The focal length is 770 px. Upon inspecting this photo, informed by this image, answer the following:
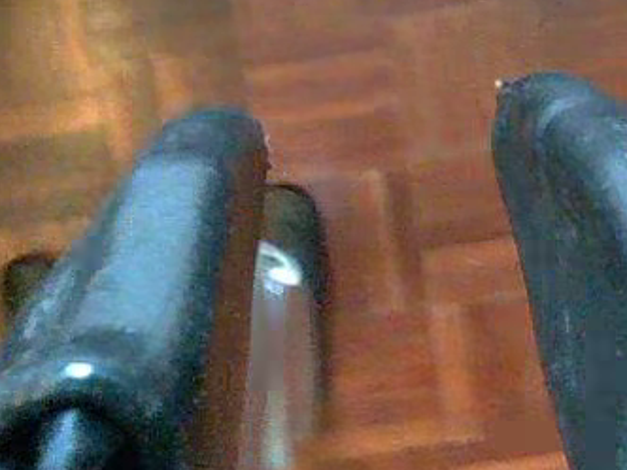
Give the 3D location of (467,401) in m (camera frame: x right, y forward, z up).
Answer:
(0.143, 0.704, -0.155)

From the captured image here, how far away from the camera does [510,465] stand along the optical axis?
70.9 centimetres

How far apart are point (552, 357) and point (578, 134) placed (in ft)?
0.076

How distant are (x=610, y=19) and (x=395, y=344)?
352 millimetres

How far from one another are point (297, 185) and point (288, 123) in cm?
5.6

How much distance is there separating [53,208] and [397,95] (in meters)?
0.323

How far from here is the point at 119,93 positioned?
2.215 ft

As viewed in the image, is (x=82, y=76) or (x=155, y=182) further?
(x=82, y=76)

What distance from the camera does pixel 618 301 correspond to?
0.202ft

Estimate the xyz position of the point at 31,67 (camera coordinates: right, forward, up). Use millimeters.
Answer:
(-248, 677, 149)

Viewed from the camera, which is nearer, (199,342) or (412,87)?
(199,342)

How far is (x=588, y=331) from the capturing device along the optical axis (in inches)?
2.66

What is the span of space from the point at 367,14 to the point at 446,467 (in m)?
0.425

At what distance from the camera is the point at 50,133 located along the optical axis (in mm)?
683

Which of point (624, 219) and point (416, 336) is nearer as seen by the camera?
point (624, 219)

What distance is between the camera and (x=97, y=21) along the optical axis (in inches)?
26.24

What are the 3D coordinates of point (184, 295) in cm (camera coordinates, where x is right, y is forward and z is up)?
(-1.0, 6.1, -0.5)

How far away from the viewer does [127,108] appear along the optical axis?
677 millimetres

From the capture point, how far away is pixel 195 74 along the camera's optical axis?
2.197 ft

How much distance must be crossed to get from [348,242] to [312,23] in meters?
0.197

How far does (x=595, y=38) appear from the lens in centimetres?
65.0
